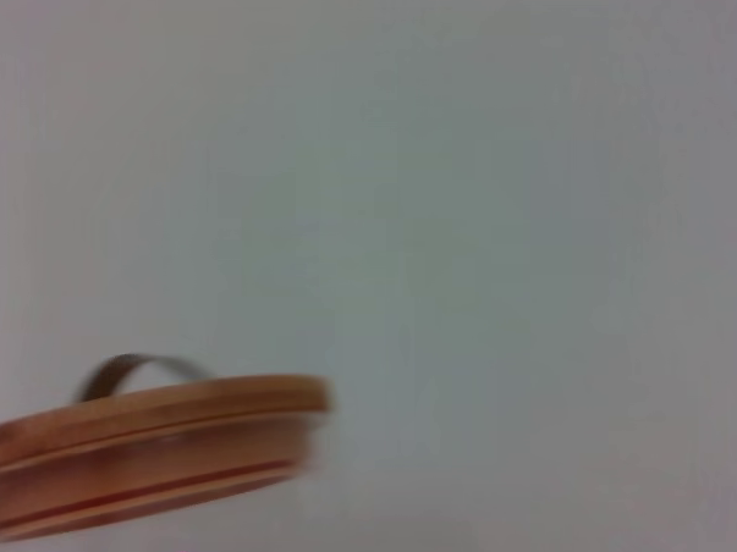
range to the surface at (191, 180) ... 39.7 centimetres
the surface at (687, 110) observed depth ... 32.5 centimetres
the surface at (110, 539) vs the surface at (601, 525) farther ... The surface at (110, 539)
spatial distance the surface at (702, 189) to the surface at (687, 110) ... 3.6 centimetres
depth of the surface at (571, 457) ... 32.8 centimetres
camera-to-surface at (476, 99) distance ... 35.4 centimetres
